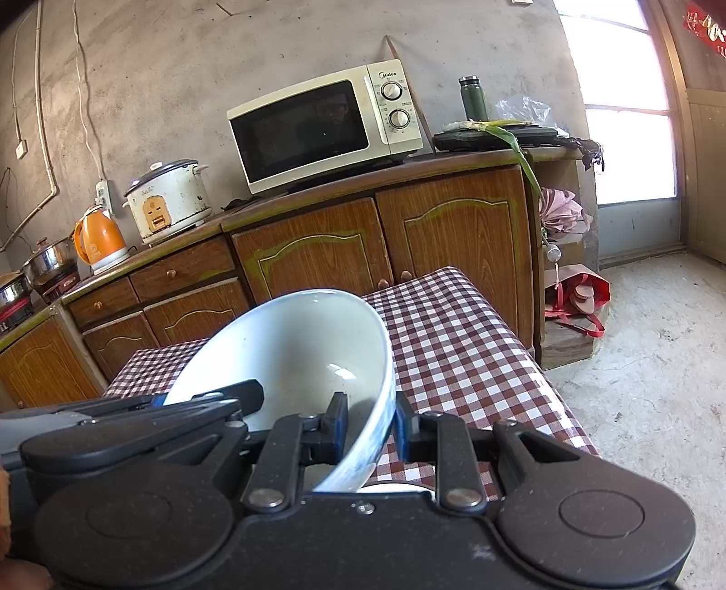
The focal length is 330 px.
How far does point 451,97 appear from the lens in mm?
991

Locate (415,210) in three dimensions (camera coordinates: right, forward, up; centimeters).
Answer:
(11.9, 73.3, 23.8)

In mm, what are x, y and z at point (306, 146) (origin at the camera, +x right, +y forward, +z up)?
(-135, 737, 409)

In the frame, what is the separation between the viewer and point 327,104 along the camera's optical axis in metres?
0.683

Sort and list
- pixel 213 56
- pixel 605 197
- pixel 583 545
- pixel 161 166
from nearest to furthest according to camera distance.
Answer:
1. pixel 583 545
2. pixel 161 166
3. pixel 213 56
4. pixel 605 197

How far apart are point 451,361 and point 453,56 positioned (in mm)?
1108

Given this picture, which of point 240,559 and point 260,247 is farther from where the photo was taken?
point 260,247

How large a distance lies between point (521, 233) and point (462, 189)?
0.186 metres

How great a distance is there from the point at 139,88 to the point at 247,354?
1.507 metres

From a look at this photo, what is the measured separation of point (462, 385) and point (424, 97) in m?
1.039

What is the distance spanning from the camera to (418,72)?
95.3 centimetres

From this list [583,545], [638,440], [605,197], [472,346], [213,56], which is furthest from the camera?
[605,197]

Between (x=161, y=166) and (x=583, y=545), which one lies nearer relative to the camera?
(x=583, y=545)

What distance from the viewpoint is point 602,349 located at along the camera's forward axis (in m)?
0.931

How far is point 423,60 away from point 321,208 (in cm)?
75.5

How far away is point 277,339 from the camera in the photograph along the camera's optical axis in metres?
0.173

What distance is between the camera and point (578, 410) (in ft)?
2.546

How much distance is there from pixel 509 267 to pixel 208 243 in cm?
76.3

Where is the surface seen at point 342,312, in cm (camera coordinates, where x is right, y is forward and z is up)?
(-0.9, 15.6, 0.1)

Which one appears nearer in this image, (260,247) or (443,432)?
(443,432)

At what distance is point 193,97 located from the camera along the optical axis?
0.980 metres

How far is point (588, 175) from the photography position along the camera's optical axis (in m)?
1.070

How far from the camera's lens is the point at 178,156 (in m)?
1.089
